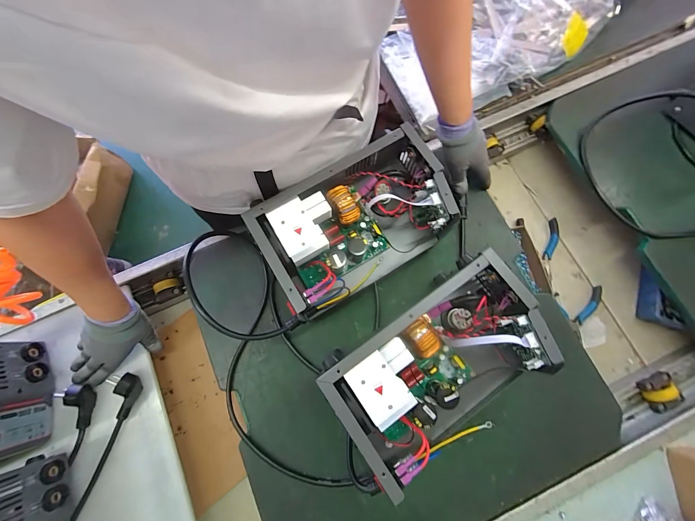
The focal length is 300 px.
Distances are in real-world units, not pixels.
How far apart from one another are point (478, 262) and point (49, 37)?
0.41 m

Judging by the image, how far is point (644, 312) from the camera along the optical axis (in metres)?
0.59

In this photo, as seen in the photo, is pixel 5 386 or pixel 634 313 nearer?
pixel 5 386

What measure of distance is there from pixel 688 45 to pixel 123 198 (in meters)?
1.89

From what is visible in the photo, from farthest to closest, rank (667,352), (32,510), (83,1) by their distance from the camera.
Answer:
(667,352) > (32,510) > (83,1)

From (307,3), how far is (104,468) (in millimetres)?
692

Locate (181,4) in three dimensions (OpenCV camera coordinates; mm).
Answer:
(-91, -141, 167)

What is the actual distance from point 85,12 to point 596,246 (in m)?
0.83

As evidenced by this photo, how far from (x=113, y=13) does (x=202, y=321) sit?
45.7 centimetres

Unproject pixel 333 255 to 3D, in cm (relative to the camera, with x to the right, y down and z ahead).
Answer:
(-2.0, -0.7, 42.8)

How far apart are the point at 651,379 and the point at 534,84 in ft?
1.98

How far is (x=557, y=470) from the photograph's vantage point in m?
0.47

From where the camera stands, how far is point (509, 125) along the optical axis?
0.69 m

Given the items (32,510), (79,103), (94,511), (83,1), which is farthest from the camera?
(94,511)

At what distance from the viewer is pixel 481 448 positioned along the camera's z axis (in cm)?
48.6

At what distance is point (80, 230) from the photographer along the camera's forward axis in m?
0.36

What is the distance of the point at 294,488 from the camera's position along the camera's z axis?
0.47 metres

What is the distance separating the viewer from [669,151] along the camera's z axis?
0.61 meters

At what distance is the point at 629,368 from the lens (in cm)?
58.9

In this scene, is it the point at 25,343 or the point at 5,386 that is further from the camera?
the point at 25,343

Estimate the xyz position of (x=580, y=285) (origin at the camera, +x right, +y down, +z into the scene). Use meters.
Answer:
(0.477, 0.052, 0.619)

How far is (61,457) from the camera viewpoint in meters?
0.48

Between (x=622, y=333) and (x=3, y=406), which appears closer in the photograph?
(x=3, y=406)
